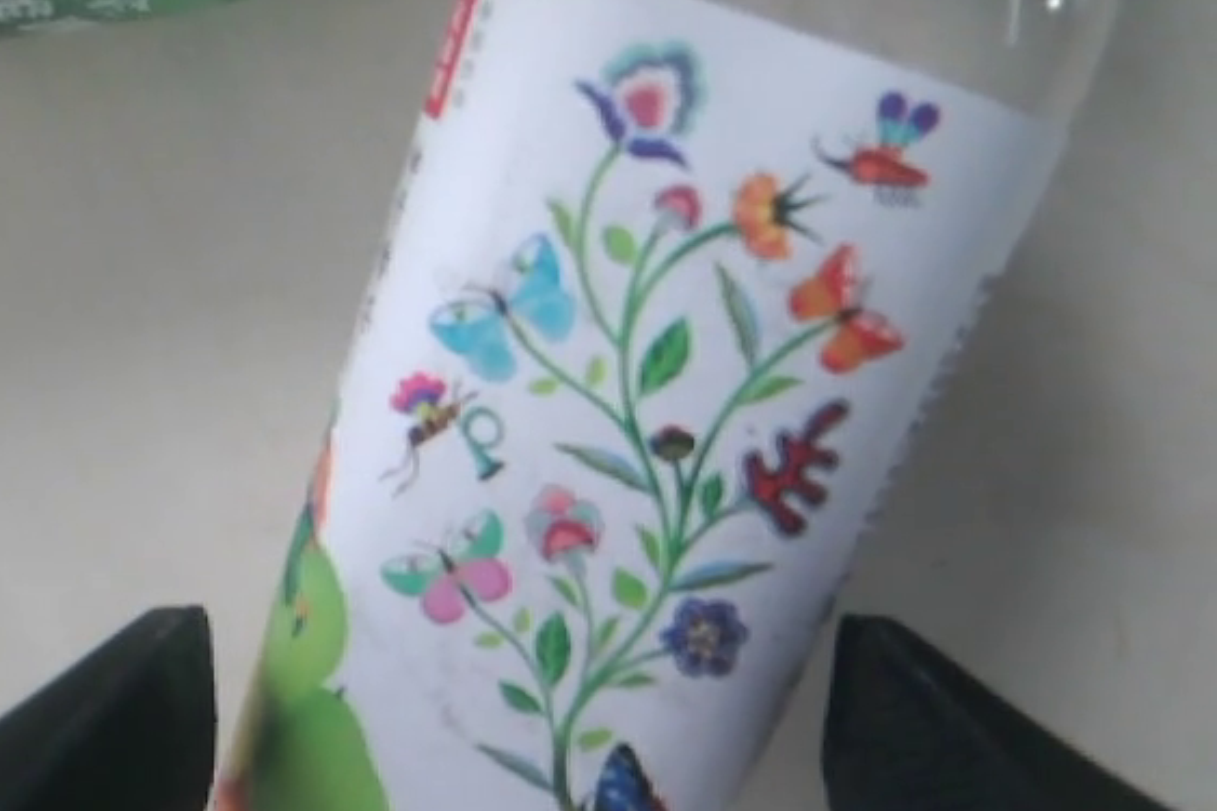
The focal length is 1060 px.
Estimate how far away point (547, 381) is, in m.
0.101
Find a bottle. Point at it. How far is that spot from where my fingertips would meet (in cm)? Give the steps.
Where the fingertips would meet: pixel (536, 690), depth ~ 12.0 cm
Bottle: pixel (729, 174), depth ~ 9.3 cm
Forward = object depth - fingertip depth = 9.3 - 12.0 = -2.7 cm
Right of the fingertips ~ 1.7 cm
Down from the fingertips ~ -5.2 cm
Total distance = sqrt(forward**2 + right**2 + down**2) = sqrt((-2.7)**2 + 1.7**2 + (-5.2)**2) = 6.1 cm
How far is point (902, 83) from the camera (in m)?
0.090
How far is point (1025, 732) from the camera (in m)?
0.091
